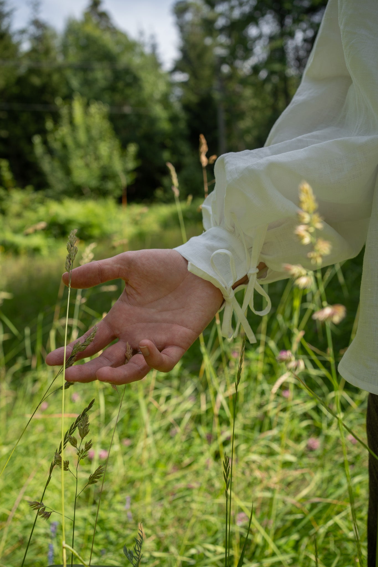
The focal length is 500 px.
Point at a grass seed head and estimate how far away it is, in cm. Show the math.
Location: (71, 250)
Opposite edges: (68, 271), (74, 228)
Span in the image = sqrt((74 - 68)^2 + (271 - 228)^2) = 43 px
Physical span: about 4.5 cm
Depth = focal length * physical span / span in the image = 500 * 4.5 / 43 = 52.3 cm
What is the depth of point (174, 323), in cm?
69.4
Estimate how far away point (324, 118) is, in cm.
71.0
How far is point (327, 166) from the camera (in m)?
0.605
